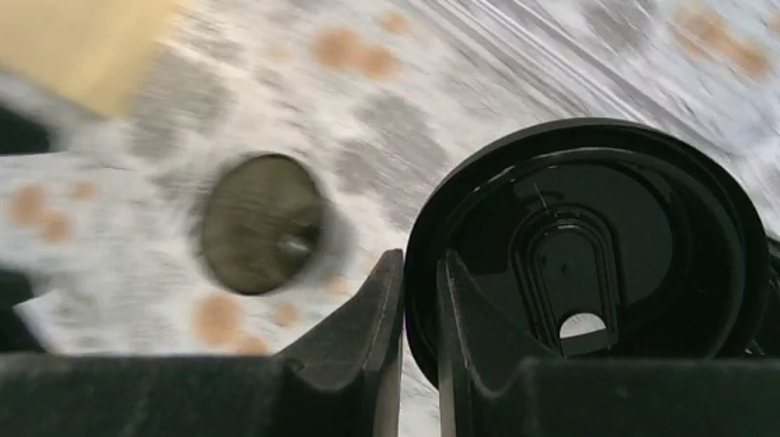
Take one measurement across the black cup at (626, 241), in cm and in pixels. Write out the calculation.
True size ≈ 8.6 cm
Opposite edges: (407, 257), (765, 232)
Size in pixels = √((765 - 407)² + (257 - 232)²) = 359 px
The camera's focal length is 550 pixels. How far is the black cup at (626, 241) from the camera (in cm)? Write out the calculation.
Depth = focal length × true size / size in pixels = 550 × 8.6 / 359 = 13.2 cm
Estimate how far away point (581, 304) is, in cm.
15.1
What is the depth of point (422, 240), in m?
0.136
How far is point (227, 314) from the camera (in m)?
0.422
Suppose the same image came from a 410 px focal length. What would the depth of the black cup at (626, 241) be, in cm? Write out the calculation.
Depth = focal length × true size / size in pixels = 410 × 8.6 / 359 = 9.8 cm
